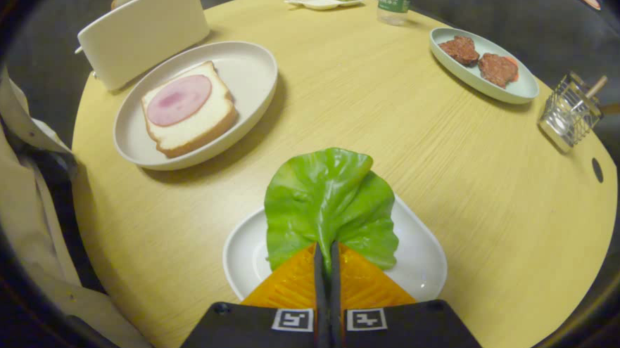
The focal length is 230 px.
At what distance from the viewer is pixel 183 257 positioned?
6.55 inches

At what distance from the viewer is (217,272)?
6.30 inches

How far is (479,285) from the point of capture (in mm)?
132

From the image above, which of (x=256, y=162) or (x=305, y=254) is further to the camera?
(x=256, y=162)

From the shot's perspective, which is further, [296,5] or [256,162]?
[296,5]

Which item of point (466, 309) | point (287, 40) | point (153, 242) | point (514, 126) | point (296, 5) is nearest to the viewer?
point (466, 309)

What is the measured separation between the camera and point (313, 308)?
79 millimetres

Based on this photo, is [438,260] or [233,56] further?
[233,56]

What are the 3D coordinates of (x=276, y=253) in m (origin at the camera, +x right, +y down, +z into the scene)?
(-0.023, 0.060, 0.144)

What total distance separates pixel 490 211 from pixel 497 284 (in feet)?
0.268

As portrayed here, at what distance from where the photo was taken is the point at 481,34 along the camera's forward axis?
0.347 m

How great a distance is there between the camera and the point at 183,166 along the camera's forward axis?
19.0cm

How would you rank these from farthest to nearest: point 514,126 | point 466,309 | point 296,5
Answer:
point 296,5
point 514,126
point 466,309

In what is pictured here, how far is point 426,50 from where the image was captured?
287mm

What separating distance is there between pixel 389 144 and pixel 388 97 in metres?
0.075

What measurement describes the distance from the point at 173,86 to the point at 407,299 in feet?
1.012

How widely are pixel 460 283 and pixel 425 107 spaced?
210mm

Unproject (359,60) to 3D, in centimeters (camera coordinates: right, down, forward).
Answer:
(6.5, -17.7, 27.4)

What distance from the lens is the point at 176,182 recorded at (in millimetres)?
201

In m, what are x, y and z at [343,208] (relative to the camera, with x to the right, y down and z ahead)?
(0.021, 0.025, 0.141)

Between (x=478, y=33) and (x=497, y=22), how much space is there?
0.251 ft

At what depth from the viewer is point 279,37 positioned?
0.322 m

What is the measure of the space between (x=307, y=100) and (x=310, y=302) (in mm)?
220
